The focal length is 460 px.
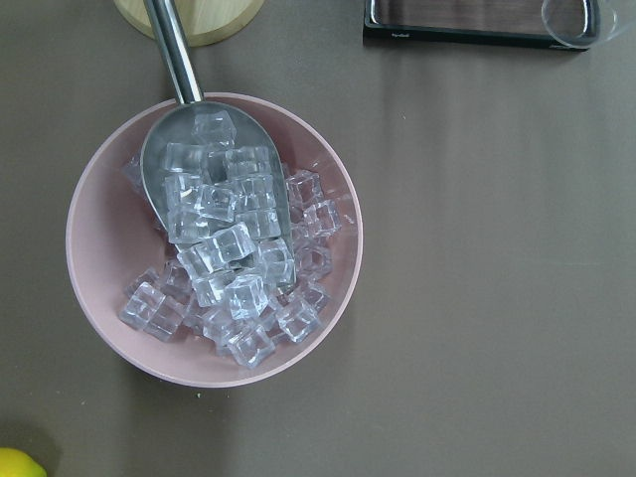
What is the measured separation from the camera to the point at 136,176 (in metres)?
0.344

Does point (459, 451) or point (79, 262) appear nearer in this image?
point (79, 262)

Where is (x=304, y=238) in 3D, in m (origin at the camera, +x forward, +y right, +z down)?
(0.360, -0.012, 0.002)

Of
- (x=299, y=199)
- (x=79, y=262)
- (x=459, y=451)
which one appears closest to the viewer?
(x=79, y=262)

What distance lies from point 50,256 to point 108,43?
0.200m

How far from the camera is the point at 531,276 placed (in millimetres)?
411

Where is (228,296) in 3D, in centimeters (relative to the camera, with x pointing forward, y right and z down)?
(31.8, -6.3, 4.1)

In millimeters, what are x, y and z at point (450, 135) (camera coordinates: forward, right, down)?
(419, 120, -93)

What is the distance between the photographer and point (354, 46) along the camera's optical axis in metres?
0.424

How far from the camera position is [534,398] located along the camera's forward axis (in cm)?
40.3

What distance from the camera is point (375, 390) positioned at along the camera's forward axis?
40.0cm

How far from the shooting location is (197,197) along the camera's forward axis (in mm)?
322

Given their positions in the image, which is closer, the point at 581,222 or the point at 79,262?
the point at 79,262

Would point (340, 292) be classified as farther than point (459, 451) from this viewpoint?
No

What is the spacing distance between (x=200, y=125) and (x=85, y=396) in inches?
10.04

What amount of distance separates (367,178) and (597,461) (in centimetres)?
32.1

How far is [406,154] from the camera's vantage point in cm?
41.7

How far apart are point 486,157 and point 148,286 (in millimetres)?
309

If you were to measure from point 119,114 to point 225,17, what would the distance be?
0.129 meters

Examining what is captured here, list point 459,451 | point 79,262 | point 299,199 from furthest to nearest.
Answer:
point 459,451 → point 299,199 → point 79,262

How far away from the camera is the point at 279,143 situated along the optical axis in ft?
1.163

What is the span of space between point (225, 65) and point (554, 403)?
42.2 centimetres

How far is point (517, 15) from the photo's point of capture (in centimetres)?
42.0
